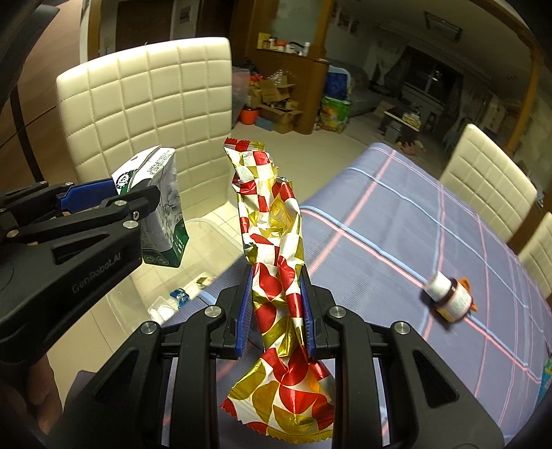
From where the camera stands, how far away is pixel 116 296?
0.294 m

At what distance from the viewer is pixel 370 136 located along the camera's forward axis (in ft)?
8.669

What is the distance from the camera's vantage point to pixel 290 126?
2169 mm

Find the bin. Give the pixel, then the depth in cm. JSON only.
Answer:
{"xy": [207, 235], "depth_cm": 44.0}

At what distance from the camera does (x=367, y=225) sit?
0.911 ft

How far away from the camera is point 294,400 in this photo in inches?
2.44

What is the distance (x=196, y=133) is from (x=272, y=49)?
7.156 feet

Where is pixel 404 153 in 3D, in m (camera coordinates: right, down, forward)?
(1.840, -0.981, 2.540)

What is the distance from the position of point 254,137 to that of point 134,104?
1821 mm

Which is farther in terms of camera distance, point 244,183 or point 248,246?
point 244,183

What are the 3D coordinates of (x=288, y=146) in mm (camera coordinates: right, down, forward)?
(125, -719, 1966)

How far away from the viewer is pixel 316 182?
1648mm

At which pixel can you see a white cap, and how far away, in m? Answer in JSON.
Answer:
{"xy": [439, 285], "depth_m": 0.185}

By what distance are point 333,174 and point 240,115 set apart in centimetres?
123.0

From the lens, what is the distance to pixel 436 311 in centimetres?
19.6

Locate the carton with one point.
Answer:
(162, 207)

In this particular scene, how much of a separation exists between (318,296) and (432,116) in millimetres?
6436

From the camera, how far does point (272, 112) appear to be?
2038 mm

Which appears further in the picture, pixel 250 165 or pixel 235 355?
pixel 250 165

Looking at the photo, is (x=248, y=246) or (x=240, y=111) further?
(x=240, y=111)

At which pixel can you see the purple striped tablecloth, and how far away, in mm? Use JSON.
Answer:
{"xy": [397, 242], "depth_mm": 264}
